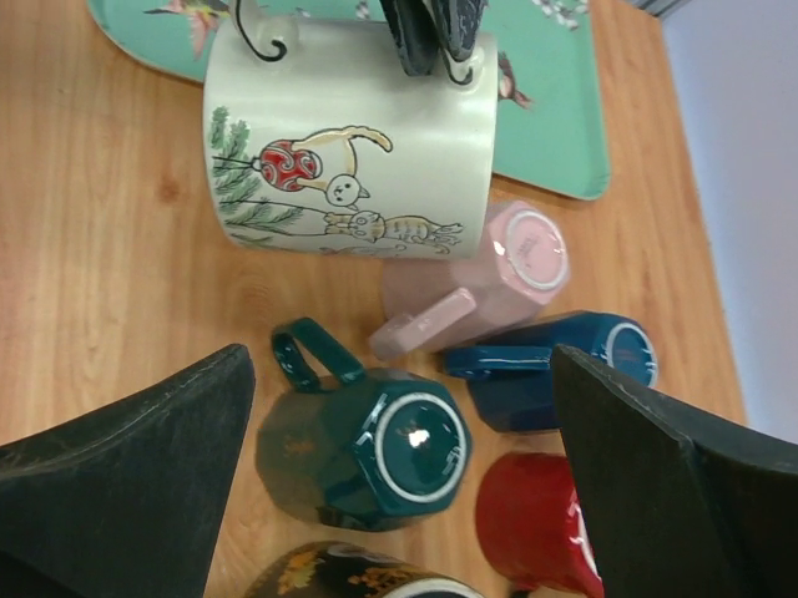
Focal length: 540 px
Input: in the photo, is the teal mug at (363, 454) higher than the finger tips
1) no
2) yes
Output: 1)
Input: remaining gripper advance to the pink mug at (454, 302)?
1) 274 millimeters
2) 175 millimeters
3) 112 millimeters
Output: 3)
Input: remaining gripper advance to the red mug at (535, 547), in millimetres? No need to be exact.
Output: 9 millimeters
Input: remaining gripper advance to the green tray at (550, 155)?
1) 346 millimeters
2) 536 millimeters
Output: 1)
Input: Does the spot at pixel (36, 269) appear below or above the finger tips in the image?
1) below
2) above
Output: 2)
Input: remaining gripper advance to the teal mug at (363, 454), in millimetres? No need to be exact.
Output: 10 millimeters
